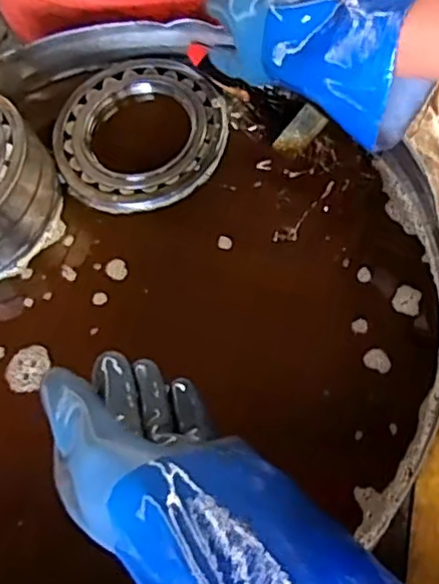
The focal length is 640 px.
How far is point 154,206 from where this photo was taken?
24.57 inches

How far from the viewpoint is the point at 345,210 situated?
1.942 ft

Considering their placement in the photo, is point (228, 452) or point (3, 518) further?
point (3, 518)

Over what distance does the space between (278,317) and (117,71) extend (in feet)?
1.085

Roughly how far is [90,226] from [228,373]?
0.663 feet

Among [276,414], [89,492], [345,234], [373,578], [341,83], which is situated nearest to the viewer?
[373,578]

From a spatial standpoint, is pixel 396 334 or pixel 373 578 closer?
pixel 373 578

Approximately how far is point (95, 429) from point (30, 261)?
33.6 cm

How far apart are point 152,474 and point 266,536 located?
0.061 m

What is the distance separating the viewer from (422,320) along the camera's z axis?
54.1cm

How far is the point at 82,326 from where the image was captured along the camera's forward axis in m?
0.588

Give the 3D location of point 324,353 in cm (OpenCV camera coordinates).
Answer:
(9.0, 5.1, 54.4)

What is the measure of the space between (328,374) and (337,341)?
30 millimetres

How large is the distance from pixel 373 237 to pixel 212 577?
37.9 centimetres

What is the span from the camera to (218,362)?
1.808 feet

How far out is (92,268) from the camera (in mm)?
609

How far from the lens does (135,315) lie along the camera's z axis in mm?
585

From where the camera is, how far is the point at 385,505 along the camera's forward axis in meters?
0.491

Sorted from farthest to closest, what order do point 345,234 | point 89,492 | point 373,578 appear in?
point 345,234 → point 89,492 → point 373,578

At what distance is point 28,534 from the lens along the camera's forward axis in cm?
52.8

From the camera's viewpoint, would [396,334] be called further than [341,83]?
Yes

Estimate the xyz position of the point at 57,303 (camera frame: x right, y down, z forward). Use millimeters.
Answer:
(-143, 7, 603)

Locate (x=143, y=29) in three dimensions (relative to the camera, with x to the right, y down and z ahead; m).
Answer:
(-0.080, -0.279, 0.659)
